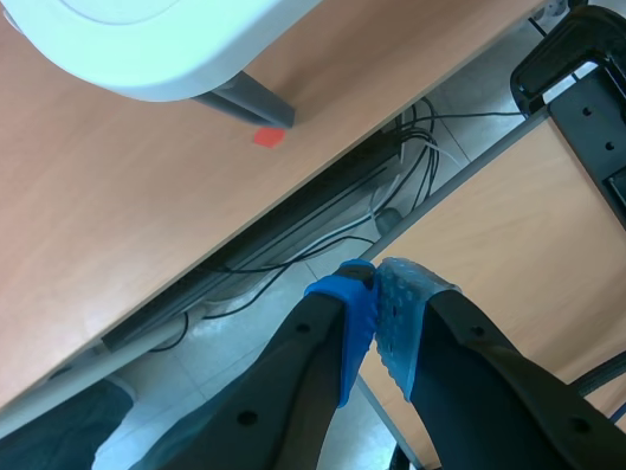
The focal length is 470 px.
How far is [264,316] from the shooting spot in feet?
3.995

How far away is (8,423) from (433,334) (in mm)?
686

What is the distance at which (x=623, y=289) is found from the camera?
34.4cm

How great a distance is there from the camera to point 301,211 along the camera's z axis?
23.01 inches

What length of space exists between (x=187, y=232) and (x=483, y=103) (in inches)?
32.24

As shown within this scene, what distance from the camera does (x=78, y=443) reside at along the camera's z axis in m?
1.065

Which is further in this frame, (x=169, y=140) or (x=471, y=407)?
(x=169, y=140)

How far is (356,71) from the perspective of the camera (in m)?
0.387

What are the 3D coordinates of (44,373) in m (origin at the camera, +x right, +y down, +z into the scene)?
(-0.278, 0.144, 0.483)

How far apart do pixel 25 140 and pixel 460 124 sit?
85.1 cm

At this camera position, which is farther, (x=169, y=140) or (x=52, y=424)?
(x=52, y=424)

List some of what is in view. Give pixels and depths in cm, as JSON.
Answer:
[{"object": "black clamp", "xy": [591, 57], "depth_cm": 34.0}]

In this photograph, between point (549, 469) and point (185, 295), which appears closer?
point (549, 469)

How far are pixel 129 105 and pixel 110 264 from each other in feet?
0.488

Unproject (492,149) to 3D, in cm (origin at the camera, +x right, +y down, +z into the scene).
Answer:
(14.2, -6.7, 36.4)

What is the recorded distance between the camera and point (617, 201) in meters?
0.333

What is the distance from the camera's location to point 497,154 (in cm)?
36.0

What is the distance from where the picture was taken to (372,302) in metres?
0.124
